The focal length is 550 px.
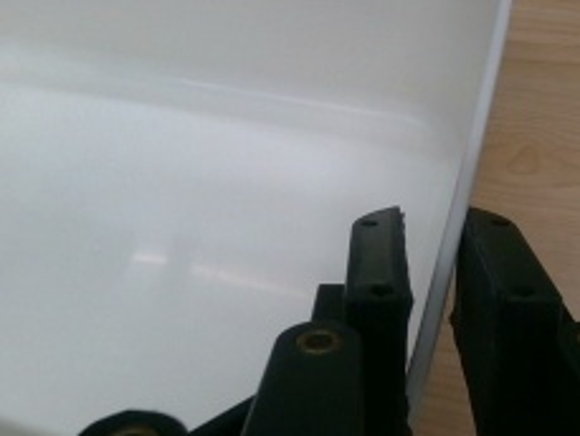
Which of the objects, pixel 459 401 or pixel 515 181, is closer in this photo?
pixel 459 401

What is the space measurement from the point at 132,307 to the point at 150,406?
37 millimetres

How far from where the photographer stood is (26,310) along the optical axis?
8.53 inches

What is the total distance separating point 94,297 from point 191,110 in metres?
0.090

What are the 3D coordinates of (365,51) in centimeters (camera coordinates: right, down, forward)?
(3.0, -6.4, 21.1)

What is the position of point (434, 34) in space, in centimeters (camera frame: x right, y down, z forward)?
(5.1, -6.5, 19.0)

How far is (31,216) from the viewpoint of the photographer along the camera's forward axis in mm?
239

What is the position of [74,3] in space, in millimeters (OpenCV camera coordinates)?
(-91, -92, 255)

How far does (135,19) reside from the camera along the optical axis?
248 mm

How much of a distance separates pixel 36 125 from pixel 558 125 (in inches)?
8.94

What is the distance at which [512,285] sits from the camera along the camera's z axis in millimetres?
73

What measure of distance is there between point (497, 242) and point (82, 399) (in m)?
0.160

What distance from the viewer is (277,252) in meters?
0.207

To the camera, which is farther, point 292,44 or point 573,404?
point 292,44

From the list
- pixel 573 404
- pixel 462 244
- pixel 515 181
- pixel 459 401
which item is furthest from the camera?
pixel 515 181

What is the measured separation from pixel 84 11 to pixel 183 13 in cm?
5.0

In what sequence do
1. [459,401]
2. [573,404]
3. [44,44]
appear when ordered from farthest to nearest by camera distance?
[44,44]
[459,401]
[573,404]

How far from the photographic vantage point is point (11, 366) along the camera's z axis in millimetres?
206

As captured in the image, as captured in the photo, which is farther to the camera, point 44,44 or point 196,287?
point 44,44

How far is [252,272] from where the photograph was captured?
0.674ft

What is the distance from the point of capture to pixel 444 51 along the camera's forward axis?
0.632 feet

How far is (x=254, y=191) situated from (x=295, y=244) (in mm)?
30

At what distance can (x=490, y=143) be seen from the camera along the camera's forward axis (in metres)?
0.216
